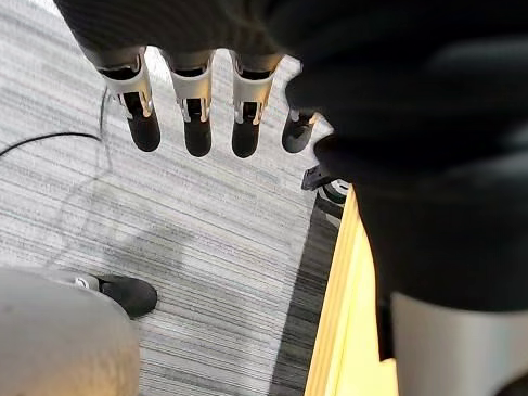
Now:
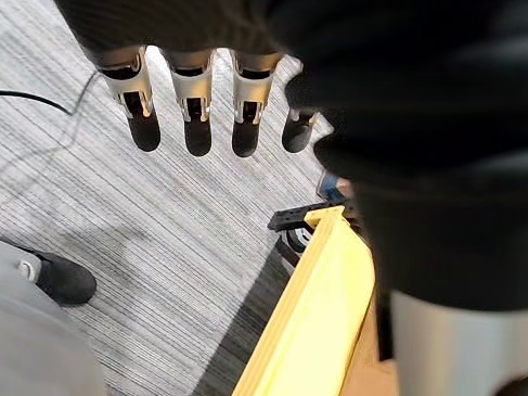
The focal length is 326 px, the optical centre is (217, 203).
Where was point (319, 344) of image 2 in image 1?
hidden
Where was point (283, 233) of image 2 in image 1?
[320, 190]
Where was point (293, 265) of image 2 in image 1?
[338, 219]
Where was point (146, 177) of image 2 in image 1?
[170, 178]
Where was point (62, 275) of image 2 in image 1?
[125, 291]
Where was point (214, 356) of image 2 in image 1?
[285, 326]
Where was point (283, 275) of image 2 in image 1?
[331, 230]
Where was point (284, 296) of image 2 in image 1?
[336, 253]
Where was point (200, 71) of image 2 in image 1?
on the gripper
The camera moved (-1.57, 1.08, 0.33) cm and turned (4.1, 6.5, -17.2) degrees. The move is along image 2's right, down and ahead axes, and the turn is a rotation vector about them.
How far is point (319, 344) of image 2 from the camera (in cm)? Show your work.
Match in image 1: hidden, so can't triangulate
Estimated depth ≈ 53.5 cm
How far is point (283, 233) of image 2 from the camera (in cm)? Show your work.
Match in image 1: (320, 190)
Lens distortion: small
With the camera's turn undone = (320, 190) rotated by (-4.1, -6.5, 17.2) degrees = (277, 238)
Shift in x = 277 - 283 = -6 px, too small to triangulate
Estimated depth ≈ 78.4 cm
